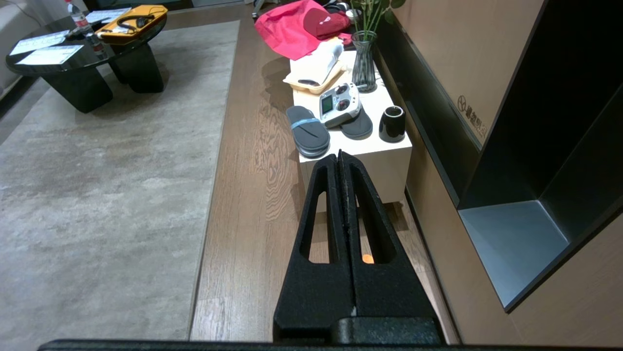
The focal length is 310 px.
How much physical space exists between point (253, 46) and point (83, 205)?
1689 mm

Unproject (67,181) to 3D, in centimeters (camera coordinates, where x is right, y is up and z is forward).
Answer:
(-130.2, -5.2, 168.9)

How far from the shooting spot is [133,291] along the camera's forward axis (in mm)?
1217

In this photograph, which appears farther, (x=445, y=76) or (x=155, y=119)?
(x=155, y=119)

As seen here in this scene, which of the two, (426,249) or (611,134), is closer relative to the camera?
(611,134)

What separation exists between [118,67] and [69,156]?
29.15 inches

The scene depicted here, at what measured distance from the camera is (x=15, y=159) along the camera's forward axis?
1.864m

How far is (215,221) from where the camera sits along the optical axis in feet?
4.624

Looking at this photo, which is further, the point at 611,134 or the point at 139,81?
the point at 139,81

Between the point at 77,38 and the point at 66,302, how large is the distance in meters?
1.550

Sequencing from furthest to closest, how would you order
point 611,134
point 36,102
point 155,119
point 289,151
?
point 36,102, point 155,119, point 289,151, point 611,134

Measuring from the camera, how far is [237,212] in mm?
1431

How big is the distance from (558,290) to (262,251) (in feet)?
3.240

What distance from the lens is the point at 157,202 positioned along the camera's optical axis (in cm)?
151.7

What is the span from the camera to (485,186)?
833mm

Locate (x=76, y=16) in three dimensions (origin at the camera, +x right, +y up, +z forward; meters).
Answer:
(-1.342, 0.901, 1.809)

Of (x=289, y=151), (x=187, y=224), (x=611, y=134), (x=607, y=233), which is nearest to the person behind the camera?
(x=607, y=233)

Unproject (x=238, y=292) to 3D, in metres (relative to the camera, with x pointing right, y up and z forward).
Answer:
(-0.262, -0.454, 1.173)

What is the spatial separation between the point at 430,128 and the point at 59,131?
7.364ft

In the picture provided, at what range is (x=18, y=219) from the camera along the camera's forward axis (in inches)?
60.43

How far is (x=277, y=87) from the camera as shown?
2093 millimetres

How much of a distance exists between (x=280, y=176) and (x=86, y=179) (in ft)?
3.501

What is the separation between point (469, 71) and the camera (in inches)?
30.24
